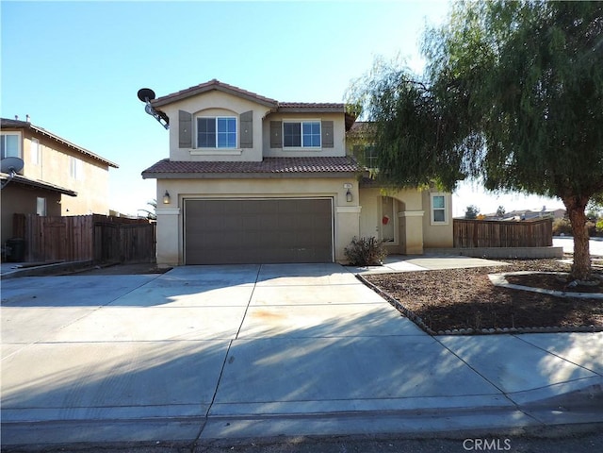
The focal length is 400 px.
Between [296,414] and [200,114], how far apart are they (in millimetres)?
13921

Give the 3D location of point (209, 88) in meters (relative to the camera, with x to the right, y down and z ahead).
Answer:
(-3.54, -5.32, 15.42)

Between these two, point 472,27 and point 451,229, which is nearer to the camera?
point 472,27

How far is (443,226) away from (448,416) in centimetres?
1605

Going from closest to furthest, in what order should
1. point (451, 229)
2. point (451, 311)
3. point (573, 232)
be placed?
point (451, 311), point (573, 232), point (451, 229)

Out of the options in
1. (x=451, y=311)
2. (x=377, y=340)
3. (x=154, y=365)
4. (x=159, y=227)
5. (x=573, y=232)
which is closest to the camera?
(x=154, y=365)

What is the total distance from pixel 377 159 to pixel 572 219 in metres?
4.93

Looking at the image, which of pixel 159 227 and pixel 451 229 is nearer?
pixel 159 227

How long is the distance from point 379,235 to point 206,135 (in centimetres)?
876

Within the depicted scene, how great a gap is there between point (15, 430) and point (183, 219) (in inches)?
456

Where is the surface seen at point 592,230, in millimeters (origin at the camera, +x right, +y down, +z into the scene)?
(28597, 417, 39375)

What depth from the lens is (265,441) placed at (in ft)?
11.2

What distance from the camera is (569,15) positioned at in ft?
20.9

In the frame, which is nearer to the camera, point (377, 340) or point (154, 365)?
point (154, 365)

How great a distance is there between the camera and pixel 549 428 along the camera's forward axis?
142 inches

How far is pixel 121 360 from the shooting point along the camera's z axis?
5.04 m

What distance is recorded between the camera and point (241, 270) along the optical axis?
1322cm

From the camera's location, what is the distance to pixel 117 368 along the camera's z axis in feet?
15.8

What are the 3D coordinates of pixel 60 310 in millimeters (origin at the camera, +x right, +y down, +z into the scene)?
(-4528, 1586, 7527)

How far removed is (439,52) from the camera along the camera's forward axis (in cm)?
812

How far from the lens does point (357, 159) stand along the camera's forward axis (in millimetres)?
10453

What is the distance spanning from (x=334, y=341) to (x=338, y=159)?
11.3m

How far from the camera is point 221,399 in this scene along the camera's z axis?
4.11m
